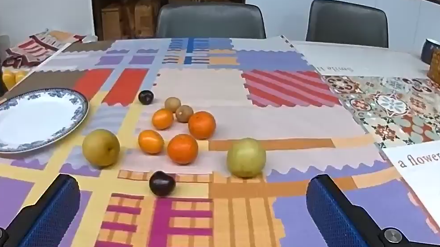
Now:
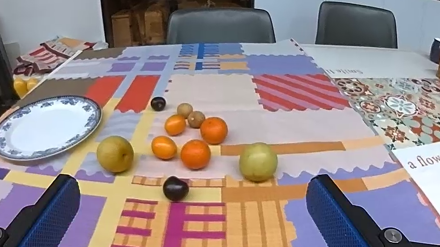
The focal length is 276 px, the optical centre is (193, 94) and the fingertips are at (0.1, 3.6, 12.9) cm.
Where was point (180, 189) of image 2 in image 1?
[167, 184]
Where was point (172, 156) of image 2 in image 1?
[159, 151]
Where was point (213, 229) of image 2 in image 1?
[199, 226]
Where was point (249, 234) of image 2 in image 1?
[236, 231]
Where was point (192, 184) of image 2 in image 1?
[179, 179]
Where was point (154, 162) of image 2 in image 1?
[140, 156]
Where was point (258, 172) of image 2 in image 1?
[246, 168]
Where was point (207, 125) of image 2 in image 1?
[195, 120]
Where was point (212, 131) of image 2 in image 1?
[200, 126]
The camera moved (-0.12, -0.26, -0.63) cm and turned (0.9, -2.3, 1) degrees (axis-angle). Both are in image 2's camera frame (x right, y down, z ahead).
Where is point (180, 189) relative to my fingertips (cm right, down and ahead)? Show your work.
Match in image 1: (167, 184)
Lens distortion: small
Without the rotation = (167, 184) rotated by (-0.9, 2.3, -1) degrees = (180, 189)
Shift in x = 180 - 180 = 0 px, too small to triangulate
Depth ~ 30.0 cm
Right of the camera ~ -1.5 cm
Down from the camera ~ 10.8 cm
From the fingertips = (right, down, depth) - fingertips = (-1.5, 10.8, 30.0) - (0.1, 3.6, 12.9) = (-1.6, 7.2, 17.1) cm
Would closing now pinch that exact spot? no
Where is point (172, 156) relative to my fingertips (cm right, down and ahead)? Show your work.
Match in image 1: (159, 151)
Lens distortion: small
Without the rotation = (159, 151) rotated by (-0.9, 2.3, -1) degrees = (171, 156)
Shift in x = 171 - 172 = -1 px, too small to triangulate
Depth ~ 36.9 cm
Right of the camera ~ -2.8 cm
Down from the camera ~ 8.5 cm
From the fingertips = (right, down, depth) - fingertips = (-2.8, 8.5, 36.9) - (0.1, 3.6, 12.9) = (-2.9, 4.9, 24.0) cm
Would closing now pinch that exact spot? no
